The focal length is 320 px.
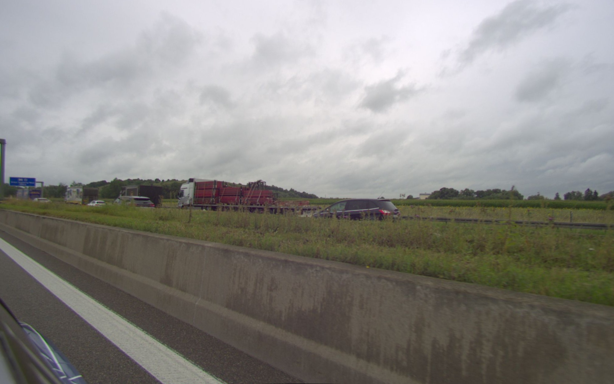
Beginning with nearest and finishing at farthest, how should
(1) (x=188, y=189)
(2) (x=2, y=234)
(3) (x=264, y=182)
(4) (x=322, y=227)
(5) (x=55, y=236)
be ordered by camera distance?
(4) (x=322, y=227), (5) (x=55, y=236), (2) (x=2, y=234), (3) (x=264, y=182), (1) (x=188, y=189)

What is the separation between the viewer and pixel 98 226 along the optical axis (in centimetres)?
637

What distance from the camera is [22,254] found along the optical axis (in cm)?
857

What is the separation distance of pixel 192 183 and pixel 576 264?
3094 centimetres

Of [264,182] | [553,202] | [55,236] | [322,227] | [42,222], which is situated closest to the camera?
[322,227]

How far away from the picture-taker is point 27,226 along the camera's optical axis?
35.5 ft

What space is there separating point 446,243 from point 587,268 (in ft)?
4.51

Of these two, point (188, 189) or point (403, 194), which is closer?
point (403, 194)

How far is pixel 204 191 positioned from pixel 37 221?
19.3 m

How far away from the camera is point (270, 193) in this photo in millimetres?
23966

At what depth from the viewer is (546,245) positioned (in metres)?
3.30

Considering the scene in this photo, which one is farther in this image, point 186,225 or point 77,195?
point 77,195

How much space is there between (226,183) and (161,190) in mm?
6152

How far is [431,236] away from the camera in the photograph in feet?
12.8

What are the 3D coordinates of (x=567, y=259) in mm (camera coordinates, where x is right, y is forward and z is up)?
(2484, 2983, -625)

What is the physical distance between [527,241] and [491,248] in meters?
0.35

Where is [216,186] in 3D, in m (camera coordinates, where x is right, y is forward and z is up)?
(-7.48, 27.94, 0.40)

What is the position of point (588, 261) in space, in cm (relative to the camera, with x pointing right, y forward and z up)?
(258, 287, -62)

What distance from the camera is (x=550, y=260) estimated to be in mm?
2951

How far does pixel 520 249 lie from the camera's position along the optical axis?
133 inches

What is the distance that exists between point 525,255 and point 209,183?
27.6 meters

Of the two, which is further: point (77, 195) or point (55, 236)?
point (77, 195)

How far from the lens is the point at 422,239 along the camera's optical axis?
12.8 ft
